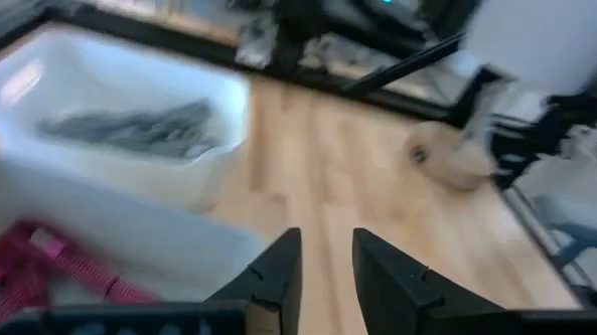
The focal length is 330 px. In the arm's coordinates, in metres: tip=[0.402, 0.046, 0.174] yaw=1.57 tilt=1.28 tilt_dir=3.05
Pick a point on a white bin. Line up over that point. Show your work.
White bin: at (77, 70)
Spot straight below the gripper: below the image
Gap right in the image ≈ -0.229 m
Gap up in the image ≈ 0.270 m
Image right, in the arm's axes = (cos(yaw), sin(yaw)) = (cos(1.57), sin(1.57)) = (0.001, 1.000)
Image up, in the arm's axes = (-sin(yaw), cos(yaw)) = (-1.000, 0.001)
Move = gap right × image right + gap up × image up = -0.229 × (0.001, 1.000) + 0.270 × (-1.000, 0.001) = (-0.270, -0.229) m
New position = tip + move = (0.402, 0.046) + (-0.270, -0.229) = (0.132, -0.183) m
Length of the move = √((-0.270)² + (-0.229)²) = 0.354 m
Lined up before moving (within 0.02 m)? 0.354 ≥ 0.02, so no
